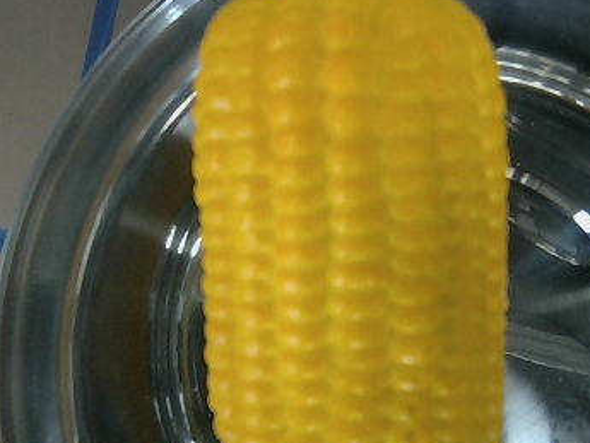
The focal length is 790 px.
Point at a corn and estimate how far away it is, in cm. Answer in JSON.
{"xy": [349, 168], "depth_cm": 11.3}
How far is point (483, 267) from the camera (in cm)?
11.9
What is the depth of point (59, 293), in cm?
21.2
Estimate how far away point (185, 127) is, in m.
0.227
